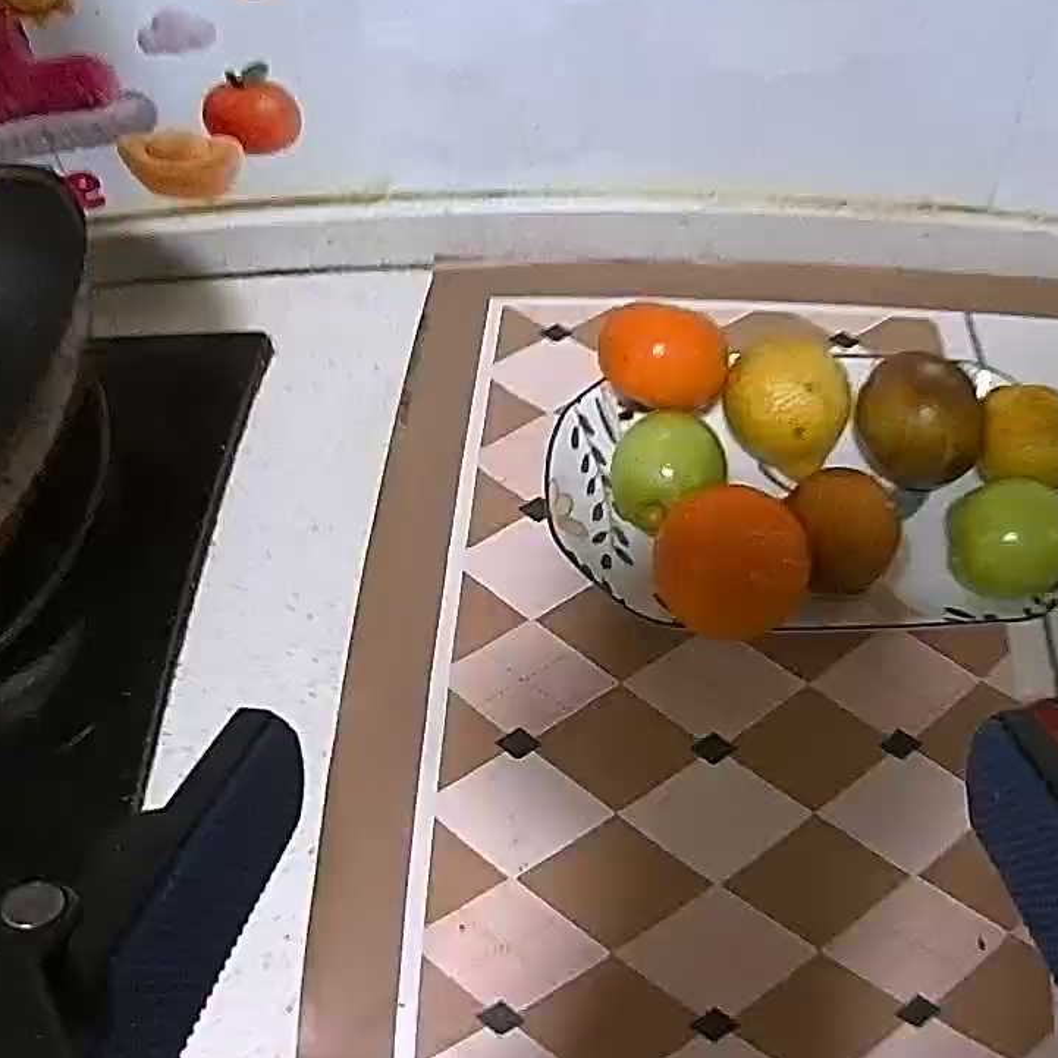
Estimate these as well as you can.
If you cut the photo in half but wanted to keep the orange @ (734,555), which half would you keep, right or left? right
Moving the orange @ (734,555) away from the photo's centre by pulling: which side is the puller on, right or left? right
